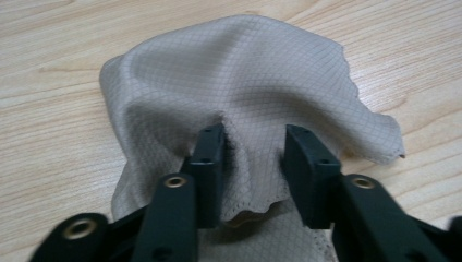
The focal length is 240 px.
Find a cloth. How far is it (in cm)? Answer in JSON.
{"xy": [240, 71], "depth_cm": 10.4}
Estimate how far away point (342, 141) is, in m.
0.098
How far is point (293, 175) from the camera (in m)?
0.085
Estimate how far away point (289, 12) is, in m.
0.159
